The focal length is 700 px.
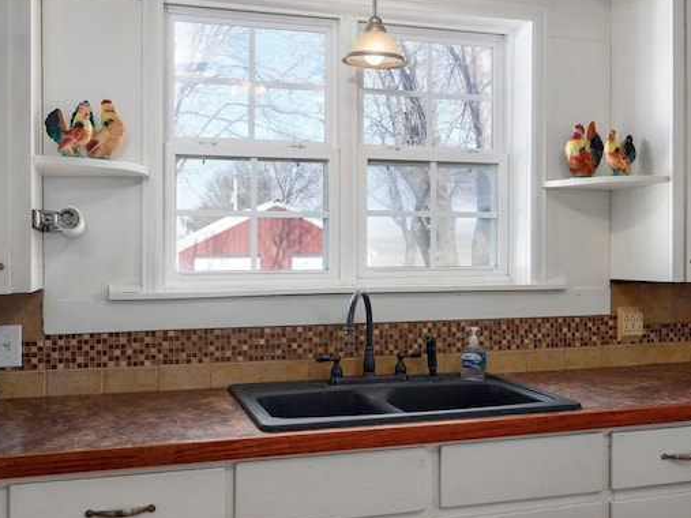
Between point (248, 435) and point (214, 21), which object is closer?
point (248, 435)

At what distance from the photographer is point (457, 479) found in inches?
69.9

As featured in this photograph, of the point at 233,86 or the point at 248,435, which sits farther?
the point at 233,86

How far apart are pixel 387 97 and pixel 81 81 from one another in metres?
1.03

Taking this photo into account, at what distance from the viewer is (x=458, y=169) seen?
2609mm

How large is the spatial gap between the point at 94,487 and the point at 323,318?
0.98 meters

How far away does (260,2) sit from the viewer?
232cm

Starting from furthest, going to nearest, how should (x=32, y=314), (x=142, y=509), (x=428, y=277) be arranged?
(x=428, y=277)
(x=32, y=314)
(x=142, y=509)

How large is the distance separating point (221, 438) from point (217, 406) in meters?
0.34

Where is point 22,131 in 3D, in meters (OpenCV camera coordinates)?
(-0.86, -0.34, 1.87)

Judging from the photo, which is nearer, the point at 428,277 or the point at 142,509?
the point at 142,509

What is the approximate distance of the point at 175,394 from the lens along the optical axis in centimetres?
214

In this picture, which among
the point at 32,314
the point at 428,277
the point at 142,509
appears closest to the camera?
the point at 142,509

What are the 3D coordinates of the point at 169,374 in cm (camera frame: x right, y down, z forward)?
(-55, 36, 221)

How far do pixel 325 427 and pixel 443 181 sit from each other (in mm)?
1196

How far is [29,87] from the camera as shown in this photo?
6.22 feet

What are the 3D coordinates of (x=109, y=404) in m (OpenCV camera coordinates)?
(-0.67, 0.41, 2.00)

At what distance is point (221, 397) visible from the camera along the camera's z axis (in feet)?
6.87

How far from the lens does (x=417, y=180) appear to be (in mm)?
2554

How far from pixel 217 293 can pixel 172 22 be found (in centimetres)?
91

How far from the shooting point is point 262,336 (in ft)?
7.53

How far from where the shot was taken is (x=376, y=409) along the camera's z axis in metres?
2.04

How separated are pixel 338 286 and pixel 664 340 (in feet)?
4.32
